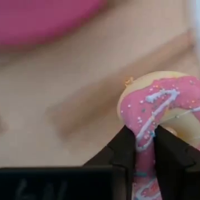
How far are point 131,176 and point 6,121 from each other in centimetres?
11.9

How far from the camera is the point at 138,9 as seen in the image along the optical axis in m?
0.161

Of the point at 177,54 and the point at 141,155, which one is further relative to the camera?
the point at 177,54

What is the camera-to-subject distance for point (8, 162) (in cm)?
15.7

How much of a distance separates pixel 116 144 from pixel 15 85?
113mm

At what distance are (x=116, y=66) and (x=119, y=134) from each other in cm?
8.6

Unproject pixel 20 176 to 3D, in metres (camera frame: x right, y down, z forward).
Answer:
(-0.015, 0.015, 0.038)

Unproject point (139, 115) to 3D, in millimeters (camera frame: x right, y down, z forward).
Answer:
(20, 8, 89)

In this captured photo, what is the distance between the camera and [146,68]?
0.163 metres

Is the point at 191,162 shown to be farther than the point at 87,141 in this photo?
No

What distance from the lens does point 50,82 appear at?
0.516 feet

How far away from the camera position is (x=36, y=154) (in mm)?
158

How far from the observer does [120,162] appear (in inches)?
2.45

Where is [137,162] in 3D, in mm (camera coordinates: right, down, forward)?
(19, 31, 87)

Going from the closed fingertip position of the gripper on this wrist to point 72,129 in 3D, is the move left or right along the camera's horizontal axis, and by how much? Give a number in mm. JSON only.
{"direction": "left", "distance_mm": 49}

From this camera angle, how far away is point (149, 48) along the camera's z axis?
162mm

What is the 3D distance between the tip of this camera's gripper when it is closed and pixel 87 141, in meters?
0.068

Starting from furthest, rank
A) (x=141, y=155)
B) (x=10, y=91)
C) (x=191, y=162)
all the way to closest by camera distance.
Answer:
1. (x=10, y=91)
2. (x=141, y=155)
3. (x=191, y=162)

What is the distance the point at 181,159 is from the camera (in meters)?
0.060

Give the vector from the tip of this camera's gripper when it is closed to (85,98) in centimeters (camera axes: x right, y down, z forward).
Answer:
(-3.8, -2.1, 5.3)

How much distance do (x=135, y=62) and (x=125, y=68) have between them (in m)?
0.011

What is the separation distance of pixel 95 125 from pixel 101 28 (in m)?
0.085

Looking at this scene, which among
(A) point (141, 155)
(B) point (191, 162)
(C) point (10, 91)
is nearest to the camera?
(B) point (191, 162)

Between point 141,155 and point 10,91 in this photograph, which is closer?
point 141,155

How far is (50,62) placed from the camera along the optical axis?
157mm

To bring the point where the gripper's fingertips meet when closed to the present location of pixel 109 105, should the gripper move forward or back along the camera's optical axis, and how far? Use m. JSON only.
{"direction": "forward", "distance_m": 0.055}

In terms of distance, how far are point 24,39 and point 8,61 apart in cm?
2.6
